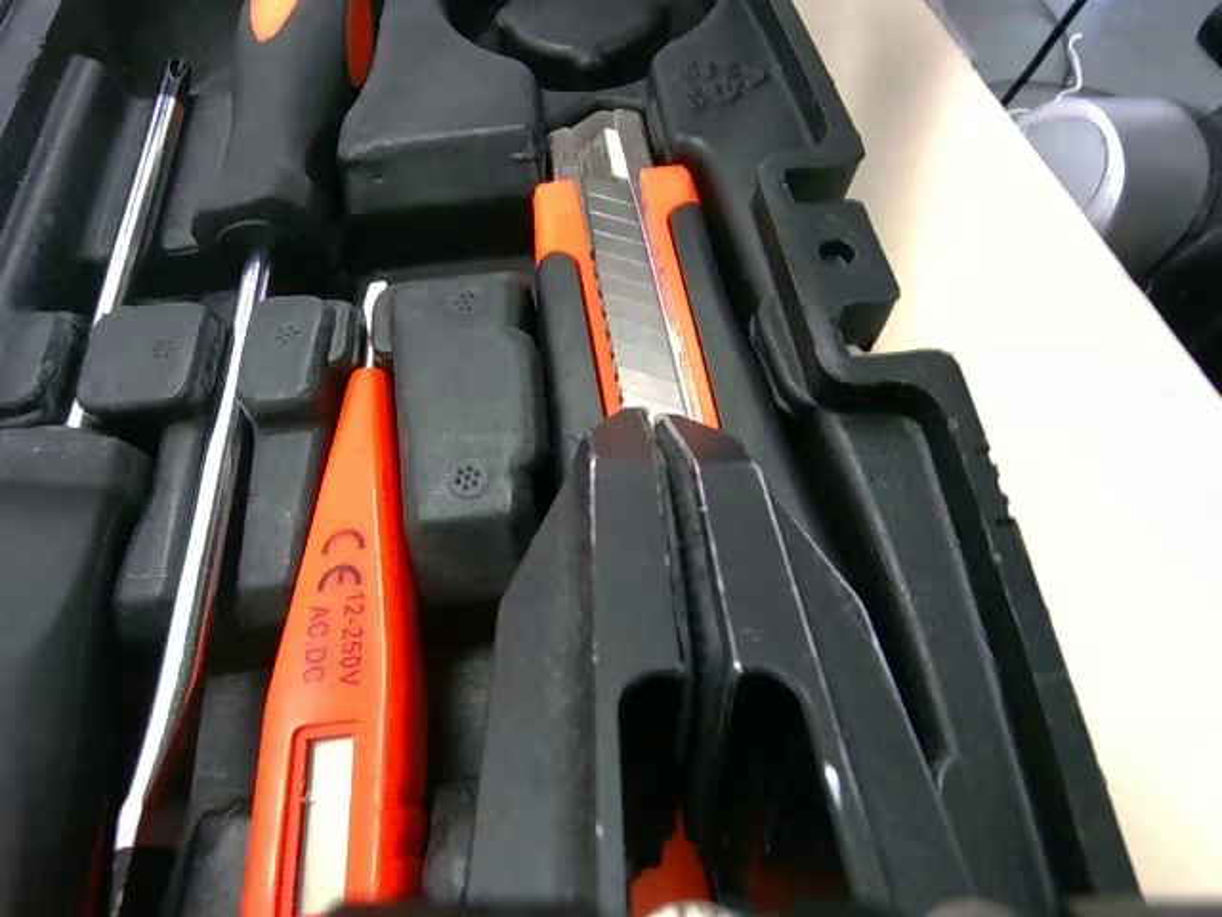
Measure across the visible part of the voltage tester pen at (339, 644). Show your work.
Actual size ≈ 1.7 cm
Edges: (280, 638), (423, 653)
Apparent size = sqrt((423 - 280)^2 + (653 - 638)^2) = 144 px
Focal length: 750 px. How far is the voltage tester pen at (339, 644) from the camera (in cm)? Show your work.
Depth = focal length * actual size / apparent size = 750 * 1.7 / 144 = 8.9 cm
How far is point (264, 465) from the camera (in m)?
0.108
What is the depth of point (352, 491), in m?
0.103
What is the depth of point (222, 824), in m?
0.086
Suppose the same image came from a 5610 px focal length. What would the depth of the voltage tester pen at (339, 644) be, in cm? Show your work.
Depth = focal length * actual size / apparent size = 5610 * 1.7 / 144 = 66.2 cm
